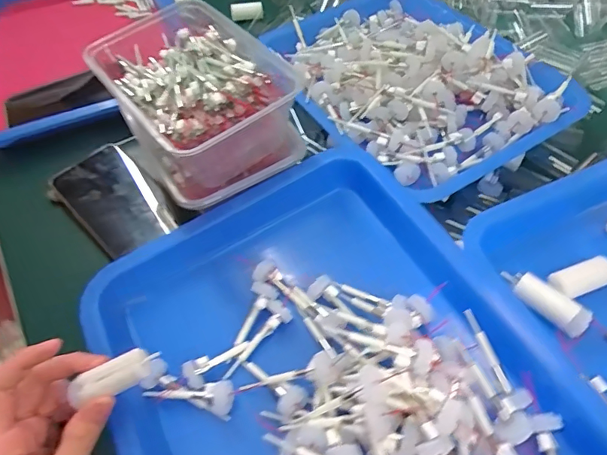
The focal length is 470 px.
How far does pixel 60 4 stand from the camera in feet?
2.07

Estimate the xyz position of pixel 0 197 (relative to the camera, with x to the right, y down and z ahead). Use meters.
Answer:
(-0.302, -0.030, 0.456)

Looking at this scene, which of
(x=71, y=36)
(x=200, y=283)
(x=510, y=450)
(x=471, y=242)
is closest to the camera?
(x=510, y=450)

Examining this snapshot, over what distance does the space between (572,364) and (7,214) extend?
51.6 cm

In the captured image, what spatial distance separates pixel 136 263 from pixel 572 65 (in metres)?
0.49

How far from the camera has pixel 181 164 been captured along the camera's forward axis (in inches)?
15.06

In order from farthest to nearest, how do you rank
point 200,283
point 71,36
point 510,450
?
point 71,36 → point 200,283 → point 510,450

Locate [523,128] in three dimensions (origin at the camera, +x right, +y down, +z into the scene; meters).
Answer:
(0.192, -0.087, 0.412)

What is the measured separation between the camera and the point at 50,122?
47.7cm

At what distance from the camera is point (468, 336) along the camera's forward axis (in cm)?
30.5

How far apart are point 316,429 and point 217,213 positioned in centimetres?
17.9

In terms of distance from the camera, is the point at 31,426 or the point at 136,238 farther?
the point at 136,238

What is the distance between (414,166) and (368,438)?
22.5 centimetres

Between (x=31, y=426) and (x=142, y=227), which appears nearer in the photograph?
(x=31, y=426)

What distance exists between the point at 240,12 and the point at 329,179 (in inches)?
12.85

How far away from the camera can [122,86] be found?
364 millimetres

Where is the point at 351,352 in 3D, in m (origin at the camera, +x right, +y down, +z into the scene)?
(0.032, 0.083, 0.312)

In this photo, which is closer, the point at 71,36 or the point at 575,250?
the point at 575,250

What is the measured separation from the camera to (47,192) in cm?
44.3

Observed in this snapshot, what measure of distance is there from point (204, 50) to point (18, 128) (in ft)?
0.73

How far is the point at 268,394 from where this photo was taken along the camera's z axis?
323mm

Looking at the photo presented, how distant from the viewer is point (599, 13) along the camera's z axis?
1.840 ft

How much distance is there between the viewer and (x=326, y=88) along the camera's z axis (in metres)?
0.45
